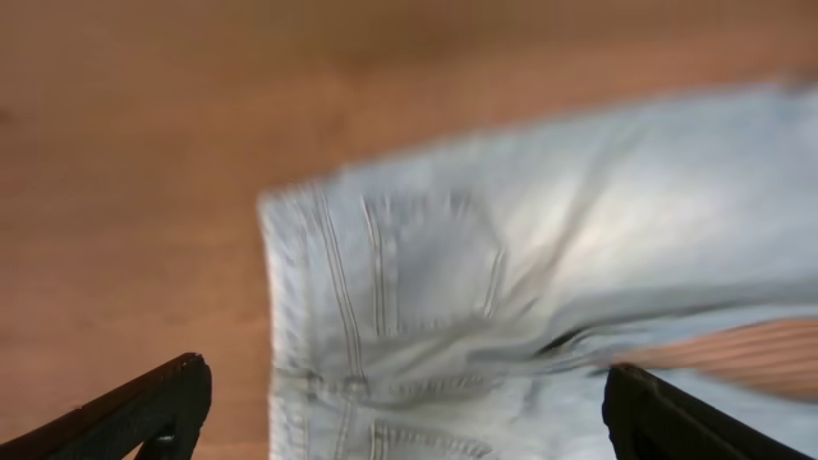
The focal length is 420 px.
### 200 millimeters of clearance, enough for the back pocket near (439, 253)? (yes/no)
yes

